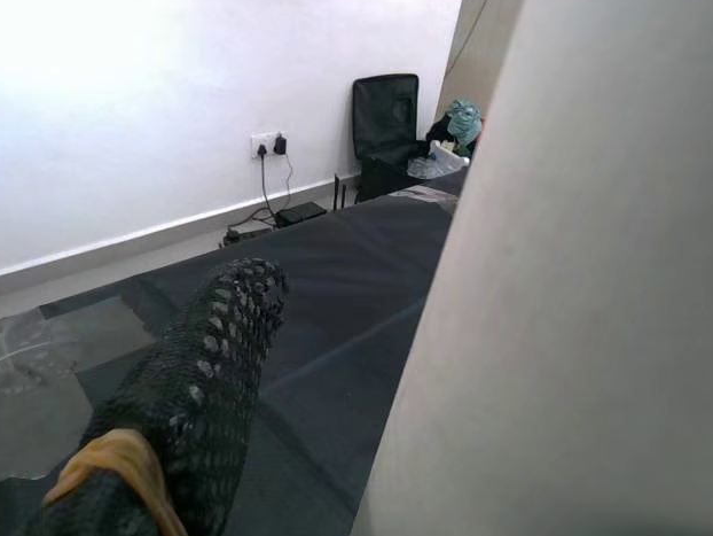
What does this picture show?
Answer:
A dark, textured object with a tan band around it reaches over a black-covered surface in a white-walled room, with a wall socket, cables, an open black case and some plastic bags in the background and a large pale surface blocking the right side.
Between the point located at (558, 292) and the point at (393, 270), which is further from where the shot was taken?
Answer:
The farther one is the point at (393, 270).
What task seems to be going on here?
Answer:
No clear task can be made out, as nothing is plainly being gripped or moved.
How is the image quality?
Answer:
The photo is a little soft and grainy, with the white wall very bright at the upper left.
